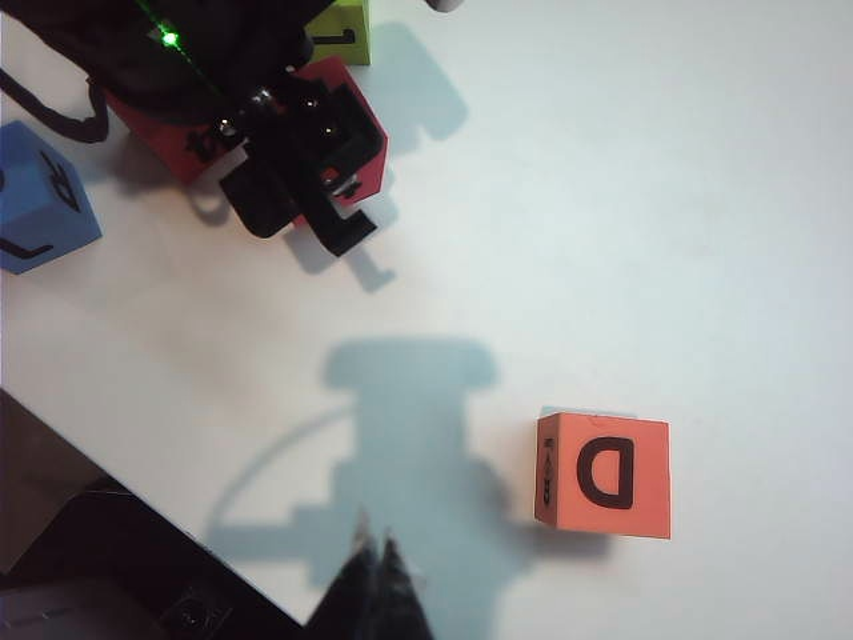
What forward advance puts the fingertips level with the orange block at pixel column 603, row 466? 0.137 m
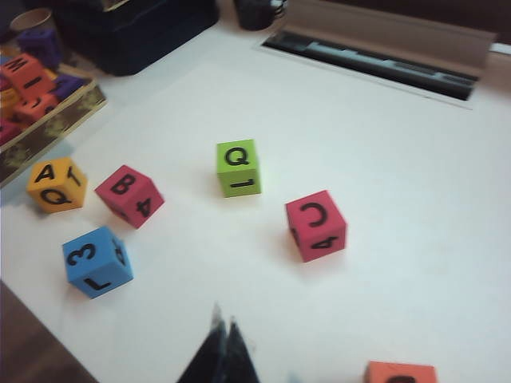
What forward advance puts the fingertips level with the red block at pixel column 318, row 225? 0.241 m
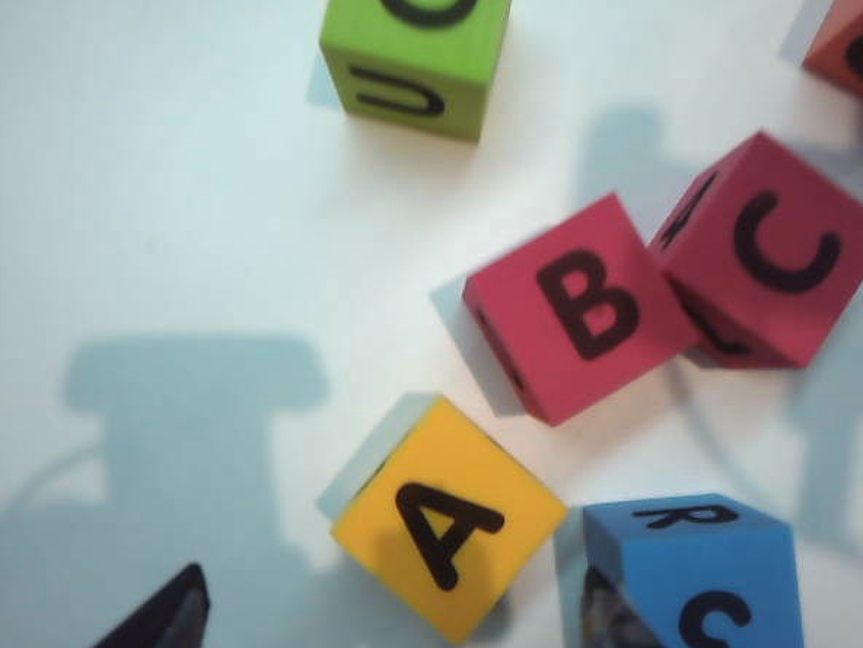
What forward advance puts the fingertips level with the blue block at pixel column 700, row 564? 0.068 m
